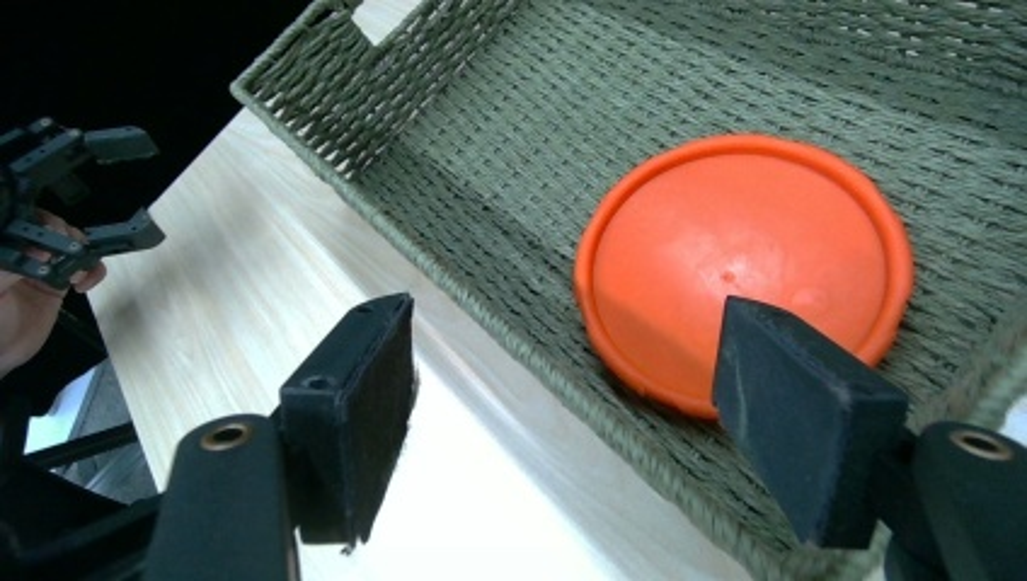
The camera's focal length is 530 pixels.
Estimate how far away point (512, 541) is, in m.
0.265
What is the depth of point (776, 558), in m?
0.123
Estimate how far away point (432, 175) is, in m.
0.390
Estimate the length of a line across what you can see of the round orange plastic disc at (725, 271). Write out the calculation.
True span ≈ 14.8 cm
Edge pixels: (583, 320), (895, 214)
Span in the image = √((895 − 583)² + (320 − 214)²) = 330 px
